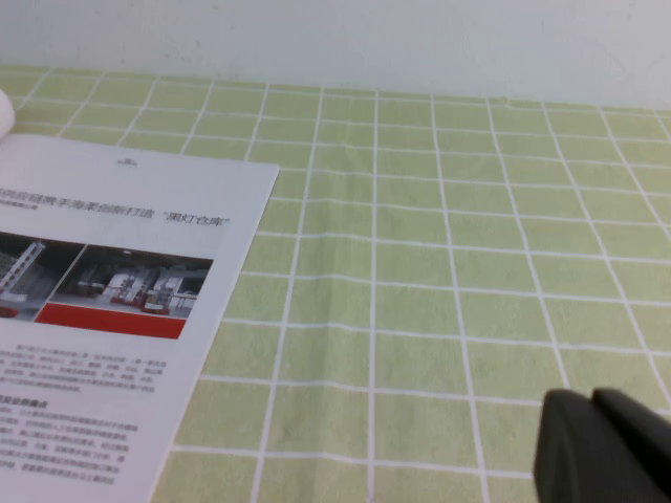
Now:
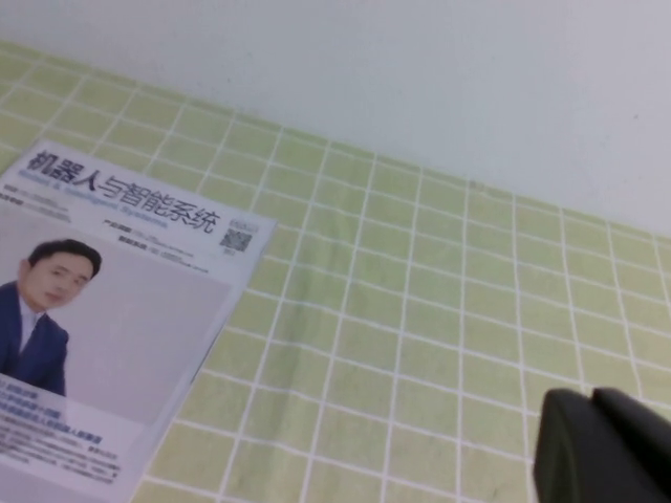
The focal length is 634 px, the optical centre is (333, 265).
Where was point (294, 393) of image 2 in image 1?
[334, 325]
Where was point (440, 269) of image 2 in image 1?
[479, 181]
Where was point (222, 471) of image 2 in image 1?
[261, 422]
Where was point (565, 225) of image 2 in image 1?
[609, 120]
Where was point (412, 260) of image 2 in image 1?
[443, 177]
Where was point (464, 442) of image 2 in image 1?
[562, 345]
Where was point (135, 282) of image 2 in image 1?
[122, 245]
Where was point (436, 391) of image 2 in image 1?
[510, 298]
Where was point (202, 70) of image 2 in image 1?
[168, 39]
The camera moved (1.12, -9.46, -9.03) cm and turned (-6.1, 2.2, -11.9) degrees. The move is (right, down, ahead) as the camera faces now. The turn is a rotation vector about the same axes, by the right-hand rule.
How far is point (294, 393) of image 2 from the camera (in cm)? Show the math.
Same point in image 1: (334, 325)
Lens distortion: small
Without the rotation = (334, 325) rotated by (6.1, -2.2, 11.9) degrees = (304, 254)
Shift in y = 254 − 393 = -139 px
Pixels from centre = 254 − 265 = -11 px
Depth = (focal length × move down − pixels from centre × move ahead) / shift = (634 × (-9.46) − (-11) × (-9.03)) / (-139) = (-5997.64 − 99.33) / (-139) = -6096.97 / (-139) = 43.9 cm
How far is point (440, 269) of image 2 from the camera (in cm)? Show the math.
Same point in image 1: (479, 181)
Lens distortion: small
Without the rotation = (479, 181) rotated by (6.1, -2.2, 11.9) degrees = (477, 143)
Shift in y = 143 − 269 = -126 px
Pixels from centre = 143 − 265 = -122 px
Depth = (focal length × move down − pixels from centre × move ahead) / shift = (634 × (-9.46) − (-122) × (-9.03)) / (-126) = (-5997.64 − 1101.66) / (-126) = -7099.3 / (-126) = 56.3 cm
